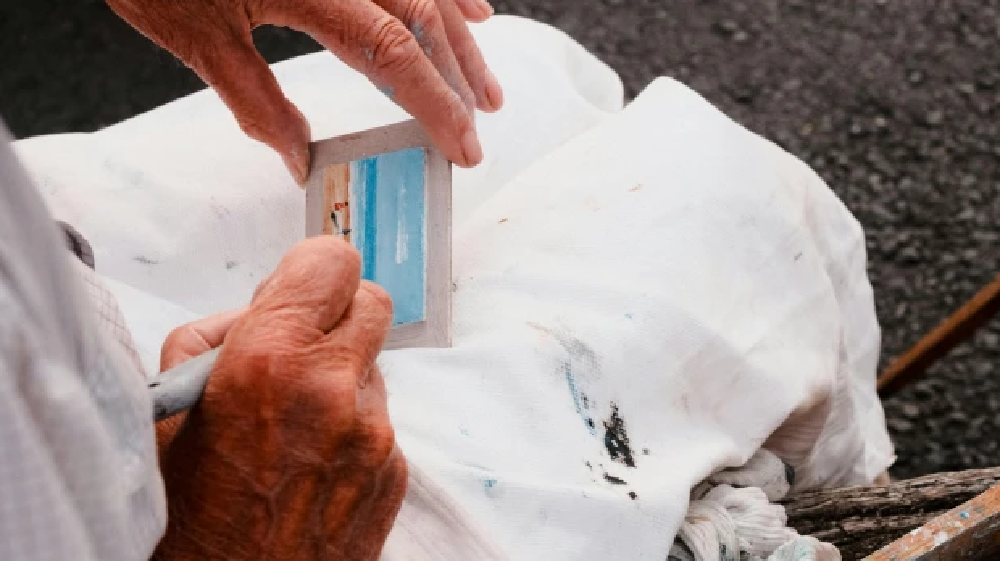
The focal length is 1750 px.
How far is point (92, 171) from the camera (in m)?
0.945
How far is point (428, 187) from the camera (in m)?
0.908
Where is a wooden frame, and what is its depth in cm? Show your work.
Position in the image: (433, 220)
Endpoints: (362, 131), (450, 344)
Span in pixels = √((450 - 362)² + (344 - 131)²) = 230 px
True span ≈ 11.9 cm
Distance from the camera = focal length × true span / span in pixels = 1750 × 11.9 / 230 = 90.5 cm
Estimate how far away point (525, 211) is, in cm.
93.5
